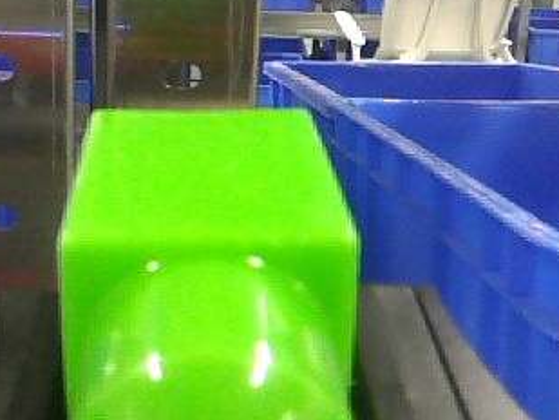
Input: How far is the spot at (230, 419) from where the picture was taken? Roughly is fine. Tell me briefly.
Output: Looks like 84mm.
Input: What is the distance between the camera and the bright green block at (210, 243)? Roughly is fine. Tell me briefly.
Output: Around 92mm.
